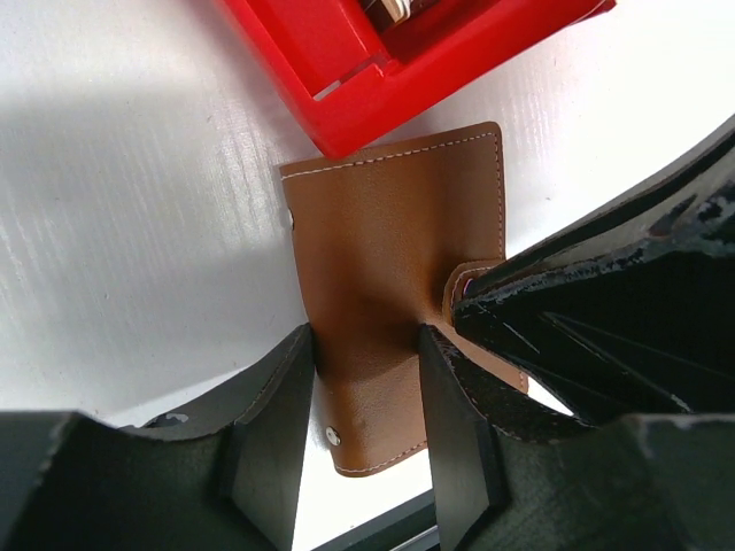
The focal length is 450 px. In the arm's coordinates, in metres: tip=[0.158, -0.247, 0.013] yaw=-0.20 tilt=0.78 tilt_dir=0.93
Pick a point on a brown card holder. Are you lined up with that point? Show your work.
Brown card holder: pixel (392, 218)
Spot straight below the gripper: (365, 334)
Gap right in the image ≈ 0.007 m
Gap up in the image ≈ 0.038 m
Image right, in the arm's axes = (cos(yaw), sin(yaw)) = (cos(-0.20), sin(-0.20)) = (0.980, -0.199)
Image up, in the arm's axes = (-sin(yaw), cos(yaw)) = (0.199, 0.980)
Move = gap right × image right + gap up × image up = 0.007 × (0.980, -0.199) + 0.038 × (0.199, 0.980) = (0.014, 0.036) m
Target = tip + move = (0.158, -0.247) + (0.014, 0.036) = (0.172, -0.211) m
Length of the move = √(0.014² + 0.036²) = 0.039 m
Lined up (within 0.02 m)? 0.039 ≥ 0.02, so no
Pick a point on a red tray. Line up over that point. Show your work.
Red tray: pixel (350, 80)
Spot straight below the gripper: (365, 334)
Gap right in the image ≈ -0.016 m
Gap up in the image ≈ 0.071 m
Image right, in the arm's axes = (cos(yaw), sin(yaw)) = (cos(-0.20), sin(-0.20)) = (0.980, -0.199)
Image up, in the arm's axes = (-sin(yaw), cos(yaw)) = (0.199, 0.980)
Move = gap right × image right + gap up × image up = -0.016 × (0.980, -0.199) + 0.071 × (0.199, 0.980) = (-0.002, 0.073) m
Target = tip + move = (0.158, -0.247) + (-0.002, 0.073) = (0.156, -0.174) m
Length of the move = √((-0.002)² + 0.073²) = 0.073 m
Already lined up (within 0.02 m)? 0.073 ≥ 0.02, so no
